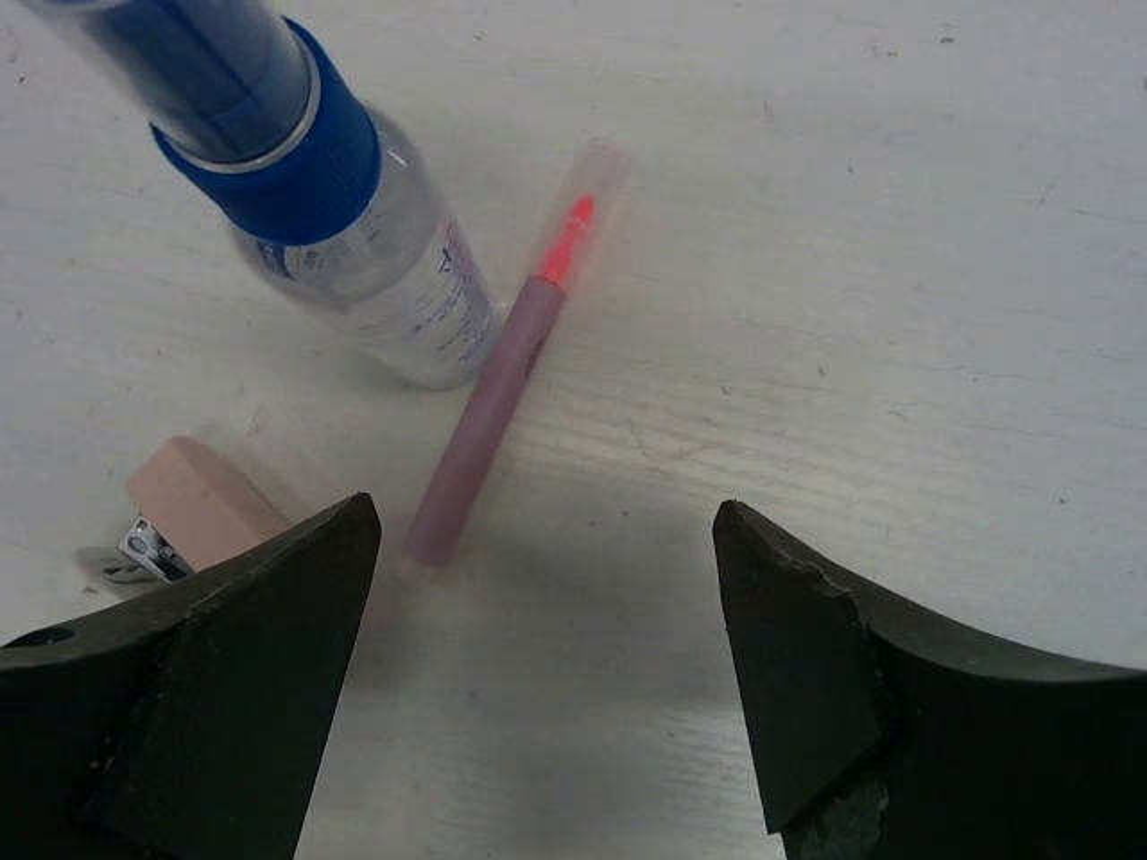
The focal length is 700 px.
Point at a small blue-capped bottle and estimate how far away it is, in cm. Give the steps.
Pixel: (336, 210)
Edge pixels: (223, 210), (353, 98)
Size in pixels = √((353 - 223)² + (210 - 98)²) = 172 px
Real size ≈ 2.1 cm
Depth = focal length · real size / size in pixels = 700 · 2.1 / 172 = 8.5 cm
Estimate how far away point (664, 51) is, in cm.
19.0
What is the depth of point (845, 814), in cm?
8.1
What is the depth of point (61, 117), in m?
0.193
